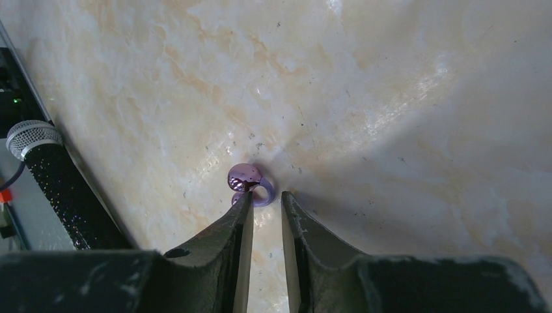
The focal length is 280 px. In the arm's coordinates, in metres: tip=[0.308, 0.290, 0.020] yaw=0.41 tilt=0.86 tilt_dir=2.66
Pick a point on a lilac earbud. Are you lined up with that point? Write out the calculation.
Lilac earbud: pixel (246, 178)
Where the gripper would land if lowered straight down: (274, 194)
Error right in the image ~ -0.013 m
Error up in the image ~ 0.009 m
Image right, in the arm's axes = (cos(yaw), sin(yaw)) = (cos(0.41), sin(0.41)) = (0.917, 0.399)
Image up, in the arm's axes = (-sin(yaw), cos(yaw)) = (-0.399, 0.917)
Move = error right * image right + error up * image up = -0.013 * (0.917, 0.399) + 0.009 * (-0.399, 0.917) = (-0.016, 0.003) m
New position = tip + move = (0.308, 0.290) + (-0.016, 0.003) = (0.292, 0.293) m
Distance to move = sqrt((-0.016)**2 + 0.003**2) = 0.016 m
Lined up (within 0.02 m)? 0.016 < 0.02, so yes
